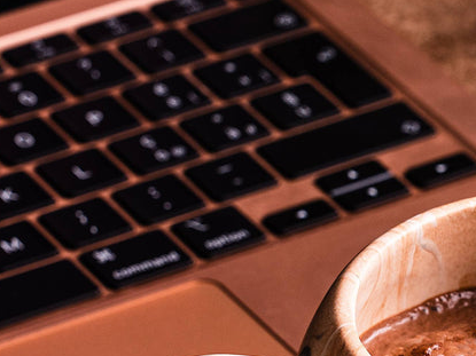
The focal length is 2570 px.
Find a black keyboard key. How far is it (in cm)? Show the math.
Pixel: (344, 141)
Opposite edges: (266, 161), (428, 120)
Size in the image = √((428 - 266)² + (161 - 120)²) = 167 px
Real size ≈ 4.0 cm
Depth = focal length × real size / size in the image = 2570 × 4.0 / 167 = 61.6 cm
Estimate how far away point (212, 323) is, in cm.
57.0
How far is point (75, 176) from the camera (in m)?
0.610
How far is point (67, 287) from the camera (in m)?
0.577
